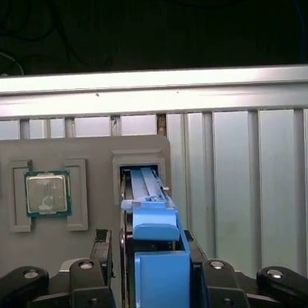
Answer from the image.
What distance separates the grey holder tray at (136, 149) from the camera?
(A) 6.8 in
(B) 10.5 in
(B) 10.5 in

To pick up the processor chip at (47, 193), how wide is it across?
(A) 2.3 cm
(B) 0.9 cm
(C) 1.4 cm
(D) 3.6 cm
(D) 3.6 cm

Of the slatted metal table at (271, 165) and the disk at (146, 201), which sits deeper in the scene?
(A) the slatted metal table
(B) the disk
(A) the slatted metal table

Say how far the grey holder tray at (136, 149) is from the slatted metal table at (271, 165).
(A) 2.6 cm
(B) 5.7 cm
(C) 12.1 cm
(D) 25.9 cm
(C) 12.1 cm

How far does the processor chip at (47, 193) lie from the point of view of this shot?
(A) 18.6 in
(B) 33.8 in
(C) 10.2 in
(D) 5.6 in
(C) 10.2 in

